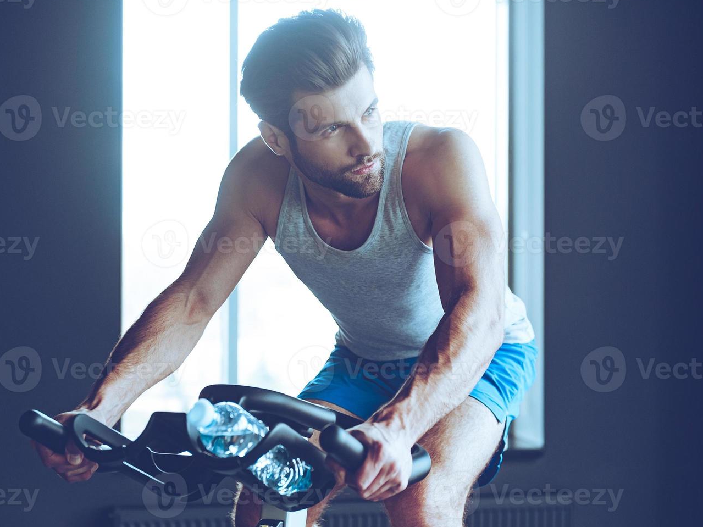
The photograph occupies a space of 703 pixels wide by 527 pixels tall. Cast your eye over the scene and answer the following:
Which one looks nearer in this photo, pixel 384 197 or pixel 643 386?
pixel 384 197

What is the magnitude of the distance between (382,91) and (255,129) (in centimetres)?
51

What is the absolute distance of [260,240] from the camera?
1.60 m

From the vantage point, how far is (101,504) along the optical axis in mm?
2411

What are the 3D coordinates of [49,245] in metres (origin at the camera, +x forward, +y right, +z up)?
(2.44, -1.04, 0.06)

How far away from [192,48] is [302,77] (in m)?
1.40

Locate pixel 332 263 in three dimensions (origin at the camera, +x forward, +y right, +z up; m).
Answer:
(1.51, -0.04, 0.00)

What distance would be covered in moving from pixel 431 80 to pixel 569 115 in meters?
0.56

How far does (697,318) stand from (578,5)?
133 cm

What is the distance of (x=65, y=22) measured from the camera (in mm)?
2458

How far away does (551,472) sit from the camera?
2723mm

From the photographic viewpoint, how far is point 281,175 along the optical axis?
1633mm

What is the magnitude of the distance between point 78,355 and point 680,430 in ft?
7.57

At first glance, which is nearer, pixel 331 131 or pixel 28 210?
pixel 331 131

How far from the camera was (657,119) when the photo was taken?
283 cm

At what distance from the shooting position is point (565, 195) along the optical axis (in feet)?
9.09

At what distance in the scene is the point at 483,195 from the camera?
1.37 m

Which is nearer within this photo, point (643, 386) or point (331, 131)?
point (331, 131)

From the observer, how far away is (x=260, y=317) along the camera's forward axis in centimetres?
262

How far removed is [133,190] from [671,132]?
6.91ft

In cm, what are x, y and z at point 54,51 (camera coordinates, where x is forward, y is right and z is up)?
(245, -103, 74)
